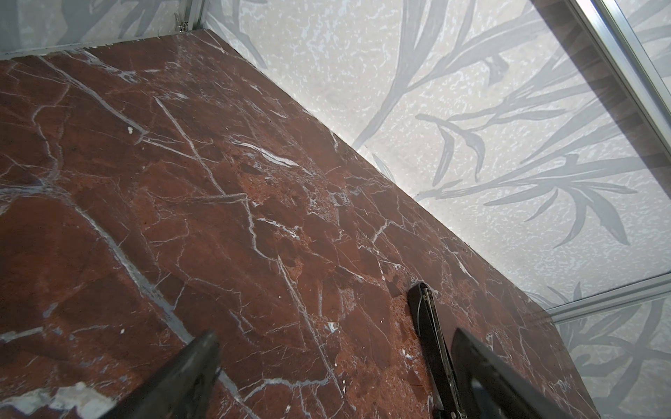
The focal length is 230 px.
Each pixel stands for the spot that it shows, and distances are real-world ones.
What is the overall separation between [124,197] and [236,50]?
0.366m

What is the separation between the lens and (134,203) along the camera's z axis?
0.669ft

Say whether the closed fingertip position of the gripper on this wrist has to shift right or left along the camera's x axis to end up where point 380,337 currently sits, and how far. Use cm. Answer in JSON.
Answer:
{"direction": "right", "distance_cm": 5.6}

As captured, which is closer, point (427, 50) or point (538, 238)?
point (427, 50)

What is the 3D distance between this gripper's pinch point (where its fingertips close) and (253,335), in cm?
14.0

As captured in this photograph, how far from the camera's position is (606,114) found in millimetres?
434

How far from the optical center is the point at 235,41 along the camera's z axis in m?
0.467

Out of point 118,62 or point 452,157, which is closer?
point 118,62

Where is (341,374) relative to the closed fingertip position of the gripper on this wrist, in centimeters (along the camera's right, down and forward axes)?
(0.8, 10.2, 13.8)

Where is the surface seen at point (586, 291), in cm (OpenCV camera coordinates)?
(74.0, 22.7, 69.1)

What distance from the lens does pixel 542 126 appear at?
1.530 ft

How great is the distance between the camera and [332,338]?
246 millimetres

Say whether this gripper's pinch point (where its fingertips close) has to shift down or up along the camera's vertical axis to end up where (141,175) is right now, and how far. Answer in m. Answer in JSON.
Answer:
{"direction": "up", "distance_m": 0.079}

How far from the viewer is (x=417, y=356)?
0.997 ft

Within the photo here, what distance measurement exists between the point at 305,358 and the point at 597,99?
62.7cm

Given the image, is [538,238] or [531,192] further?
[538,238]

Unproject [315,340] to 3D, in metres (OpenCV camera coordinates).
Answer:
(-0.019, 0.123, 0.234)

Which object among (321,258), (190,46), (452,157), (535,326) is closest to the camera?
(321,258)

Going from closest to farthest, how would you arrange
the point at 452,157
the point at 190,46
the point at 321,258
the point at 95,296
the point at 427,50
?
1. the point at 95,296
2. the point at 321,258
3. the point at 190,46
4. the point at 427,50
5. the point at 452,157

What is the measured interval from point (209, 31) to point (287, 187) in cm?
33.3

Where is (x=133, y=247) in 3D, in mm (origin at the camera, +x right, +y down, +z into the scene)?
(-160, 29, 187)

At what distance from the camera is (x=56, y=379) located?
133mm

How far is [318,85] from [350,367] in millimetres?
469

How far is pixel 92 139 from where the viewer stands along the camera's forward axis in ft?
0.694

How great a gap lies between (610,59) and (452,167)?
26.9cm

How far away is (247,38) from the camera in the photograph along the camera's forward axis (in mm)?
464
